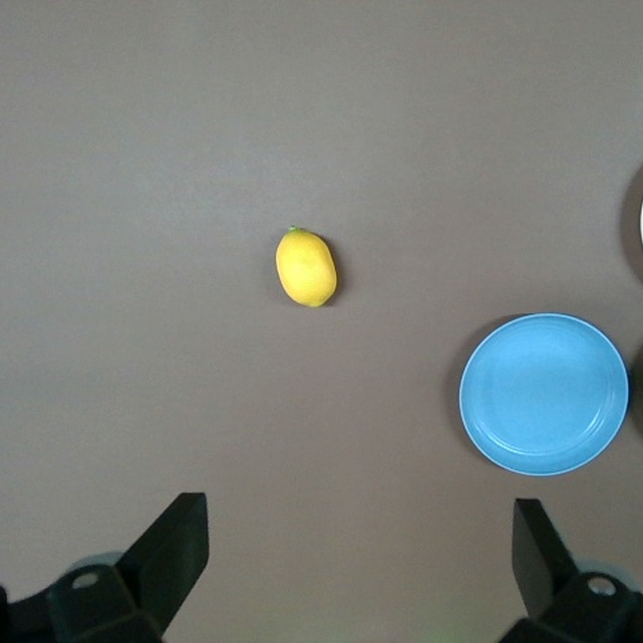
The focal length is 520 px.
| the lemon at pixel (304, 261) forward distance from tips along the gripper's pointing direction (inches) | 15.9 |
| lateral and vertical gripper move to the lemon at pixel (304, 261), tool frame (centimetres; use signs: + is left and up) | [+8.6, +9.7] |
